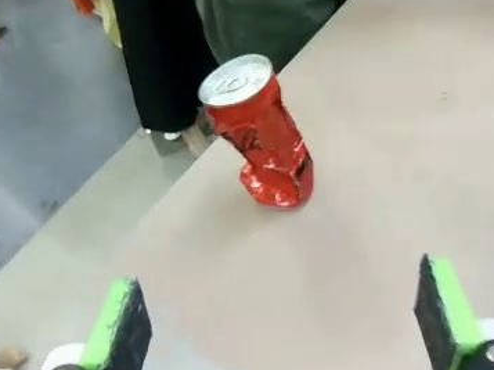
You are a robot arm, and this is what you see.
**Question:** 10 centimeters wide hole, the red can pass or not
(Y/N)
**Answer:** Y

**Question:** how far away is the red can from the camera in this shot
Reply in plain English.
**Answer:** It's 32.0 centimeters away.

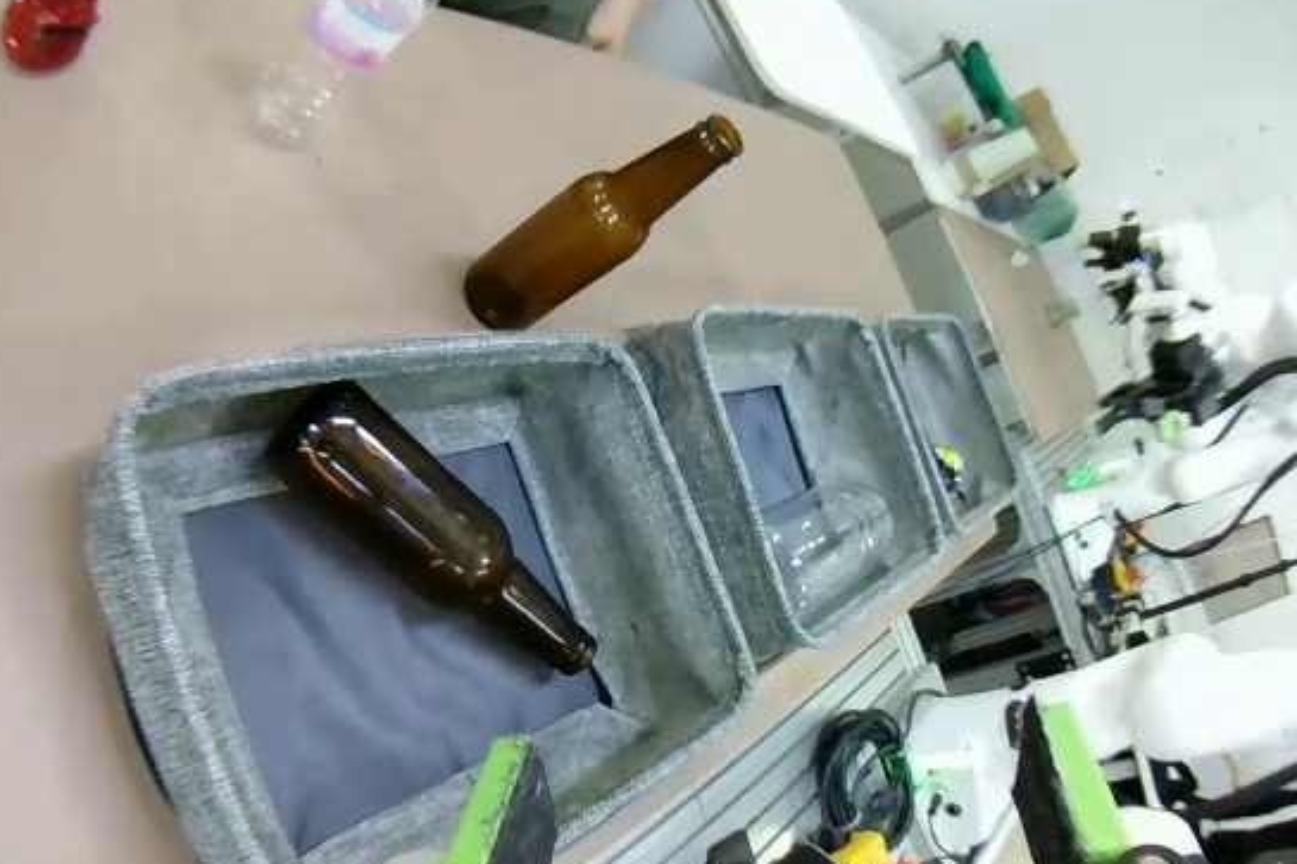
**Question:** 2.3 centimeters wide hole, the brown bottle located at (591, 227) pass or not
(Y/N)
**Answer:** N

**Question:** how far away is the brown bottle located at (591, 227) from the camera in this shot
Reply in plain English.
**Answer:** It's 44.6 centimeters away.

